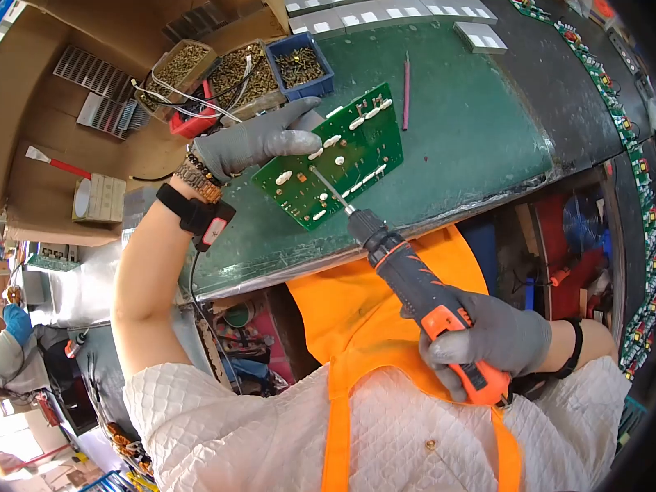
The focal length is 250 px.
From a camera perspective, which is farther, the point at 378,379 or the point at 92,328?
the point at 92,328

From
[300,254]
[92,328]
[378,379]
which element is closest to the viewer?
[378,379]

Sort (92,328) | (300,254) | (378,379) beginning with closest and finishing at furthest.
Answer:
(378,379) < (300,254) < (92,328)

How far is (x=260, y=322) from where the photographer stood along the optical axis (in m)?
0.814

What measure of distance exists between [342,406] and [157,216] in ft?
0.867

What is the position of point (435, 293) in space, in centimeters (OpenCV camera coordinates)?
(9.0, 4.0, 19.5)

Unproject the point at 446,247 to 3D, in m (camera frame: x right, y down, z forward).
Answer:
(0.263, 0.004, 0.515)

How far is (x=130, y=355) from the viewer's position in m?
0.189

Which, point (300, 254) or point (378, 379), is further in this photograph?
point (300, 254)

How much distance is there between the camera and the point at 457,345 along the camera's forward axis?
0.156 meters

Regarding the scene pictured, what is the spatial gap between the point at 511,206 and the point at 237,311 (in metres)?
1.298

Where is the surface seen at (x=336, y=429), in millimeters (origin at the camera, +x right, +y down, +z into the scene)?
(12, 163, 180)

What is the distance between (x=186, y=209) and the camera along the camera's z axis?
233 millimetres

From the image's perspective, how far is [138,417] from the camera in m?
0.138

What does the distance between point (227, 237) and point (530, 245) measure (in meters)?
1.317

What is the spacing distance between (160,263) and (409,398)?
28.6 cm

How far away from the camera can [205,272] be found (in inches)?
16.54

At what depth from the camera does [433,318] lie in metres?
0.188

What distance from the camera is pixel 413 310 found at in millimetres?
204

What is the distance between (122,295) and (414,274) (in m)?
0.290

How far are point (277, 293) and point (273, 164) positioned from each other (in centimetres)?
65.3

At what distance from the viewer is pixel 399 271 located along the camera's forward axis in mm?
211
